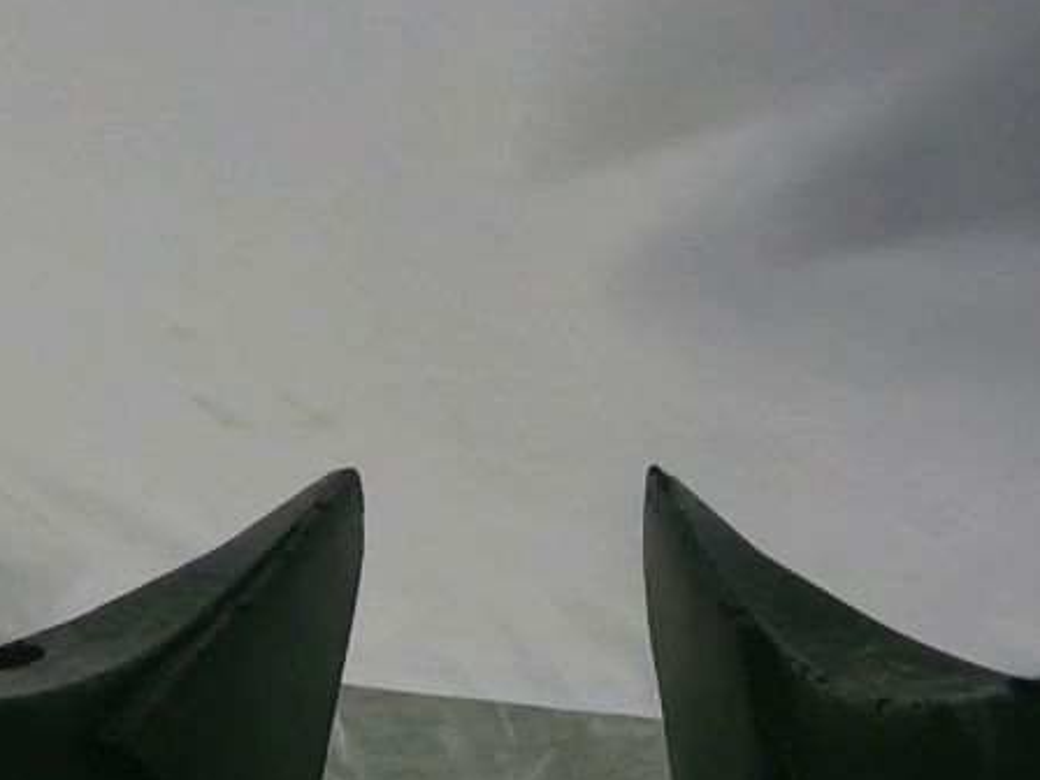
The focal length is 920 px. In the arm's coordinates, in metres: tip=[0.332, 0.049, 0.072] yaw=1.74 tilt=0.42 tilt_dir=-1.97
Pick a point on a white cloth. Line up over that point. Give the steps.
White cloth: at (495, 168)
Spot straight below the gripper: (610, 303)
Error right in the picture: about -0.025 m
Error up in the picture: about 0.027 m
Picture right, in the arm's axes = (cos(yaw), sin(yaw)) = (cos(1.74), sin(1.74)) = (-0.168, 0.986)
Picture up, in the arm's axes = (-sin(yaw), cos(yaw)) = (-0.986, -0.168)
Move = error right * picture right + error up * picture up = -0.025 * (-0.168, 0.986) + 0.027 * (-0.986, -0.168) = (-0.022, -0.029) m
Goal = tip + move = (0.332, 0.049) + (-0.022, -0.029) = (0.310, 0.020) m
Distance to move = sqrt((-0.022)^2 + (-0.029)^2) = 0.036 m
Already lined up (within 0.02 m)? 0.036 >= 0.02, so no
